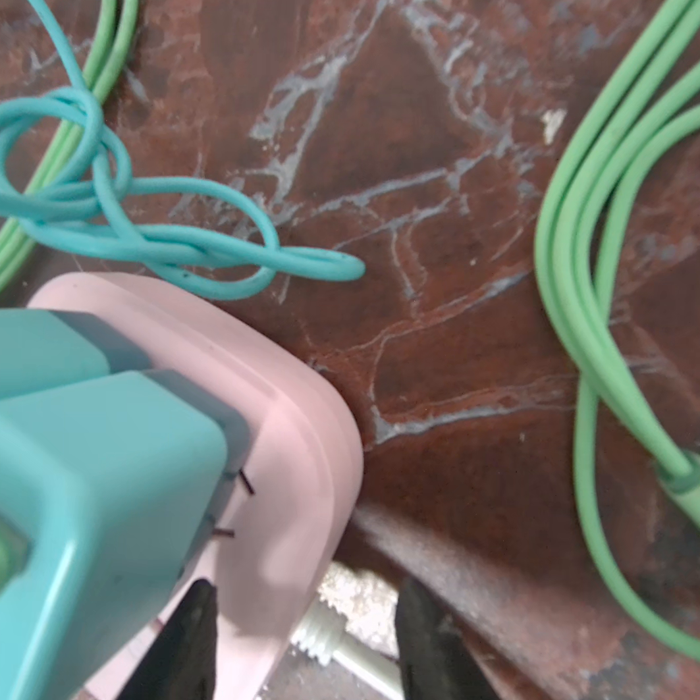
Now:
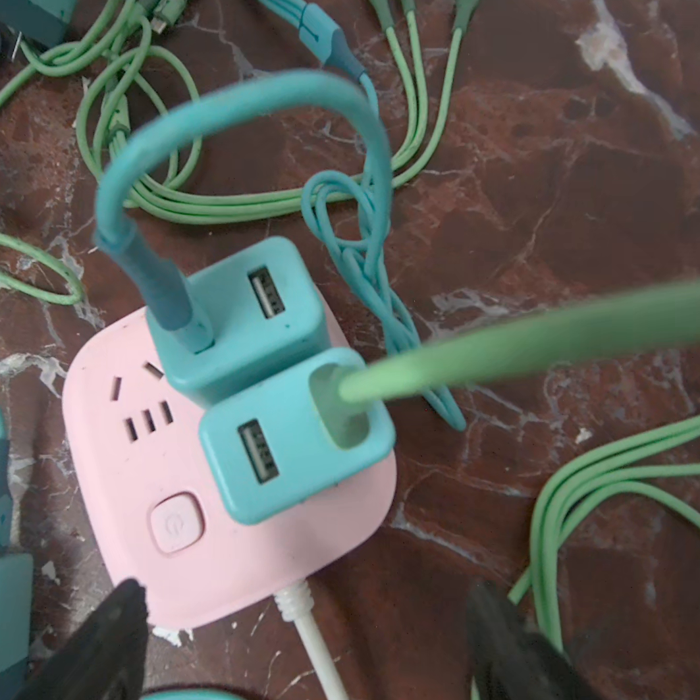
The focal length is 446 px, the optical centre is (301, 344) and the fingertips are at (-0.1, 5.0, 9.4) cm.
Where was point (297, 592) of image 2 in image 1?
[316, 623]
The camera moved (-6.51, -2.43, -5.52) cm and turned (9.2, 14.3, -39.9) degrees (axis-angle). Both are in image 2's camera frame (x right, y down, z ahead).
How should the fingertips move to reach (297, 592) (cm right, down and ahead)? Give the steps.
In image 1: (316, 623)
Lens distortion: small
With the camera's turn undone = (316, 623) rotated by (-9.2, -14.3, 39.9) degrees = (-46, 647)
Disparity in x = -46 − 297 = -343 px
Pixels from centre = -46 − 301 = -347 px
Depth = (focal length × move right − pixels from centre × move ahead) ÷ disparity = (446 × (-6.51) − (-347) × (-5.52)) ÷ (-343) = (-2903.46 − 1915.44) ÷ (-343) = -4818.9 ÷ (-343) = 14.0 cm
Right of the camera ≈ -0.1 cm
Down from the camera ≈ 7.2 cm
From the fingertips = (right, down, depth) − fingertips = (-0.1, 7.2, 14.0) − (-0.1, 5.0, 9.4) = (0.0, 2.2, 4.6) cm
If I closed now, would that point be between the fingertips? no
